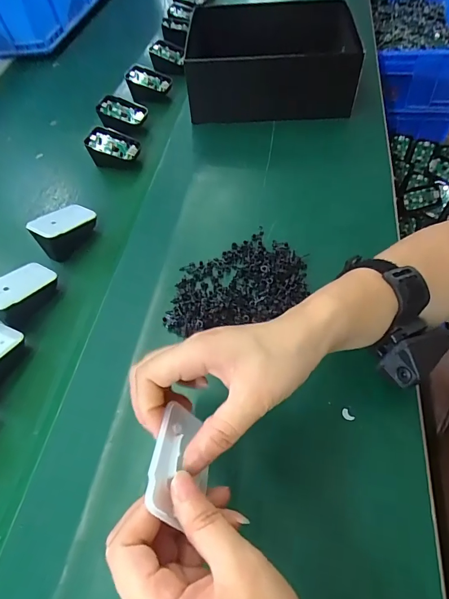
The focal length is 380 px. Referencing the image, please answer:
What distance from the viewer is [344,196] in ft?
1.53

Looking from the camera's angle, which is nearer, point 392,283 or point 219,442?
point 219,442

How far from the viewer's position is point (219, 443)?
220 millimetres

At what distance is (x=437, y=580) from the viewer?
9.61 inches

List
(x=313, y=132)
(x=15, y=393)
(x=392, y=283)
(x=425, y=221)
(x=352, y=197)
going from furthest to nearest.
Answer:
1. (x=425, y=221)
2. (x=313, y=132)
3. (x=352, y=197)
4. (x=15, y=393)
5. (x=392, y=283)

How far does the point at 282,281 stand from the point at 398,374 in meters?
0.14

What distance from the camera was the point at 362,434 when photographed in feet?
0.99

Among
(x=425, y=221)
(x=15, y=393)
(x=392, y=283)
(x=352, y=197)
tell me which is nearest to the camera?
(x=392, y=283)

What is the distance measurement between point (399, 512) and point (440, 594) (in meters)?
0.05

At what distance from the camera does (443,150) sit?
0.69m

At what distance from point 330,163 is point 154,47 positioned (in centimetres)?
36.6

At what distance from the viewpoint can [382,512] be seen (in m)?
0.27

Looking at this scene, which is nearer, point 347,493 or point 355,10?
point 347,493

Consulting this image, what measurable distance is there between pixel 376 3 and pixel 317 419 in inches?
49.48

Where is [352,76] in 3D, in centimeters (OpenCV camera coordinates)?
(16.9, -29.5, 50.6)

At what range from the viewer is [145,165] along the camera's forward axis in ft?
1.73

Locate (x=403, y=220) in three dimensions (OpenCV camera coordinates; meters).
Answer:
(0.329, -0.146, 0.704)

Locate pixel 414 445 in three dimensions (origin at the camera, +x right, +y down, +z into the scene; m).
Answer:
(0.145, 0.111, 0.292)

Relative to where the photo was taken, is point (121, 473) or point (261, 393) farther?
point (121, 473)

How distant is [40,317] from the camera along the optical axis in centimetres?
40.1

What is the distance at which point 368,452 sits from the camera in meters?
0.29

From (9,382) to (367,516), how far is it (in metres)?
0.33

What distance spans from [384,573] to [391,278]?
19.9cm
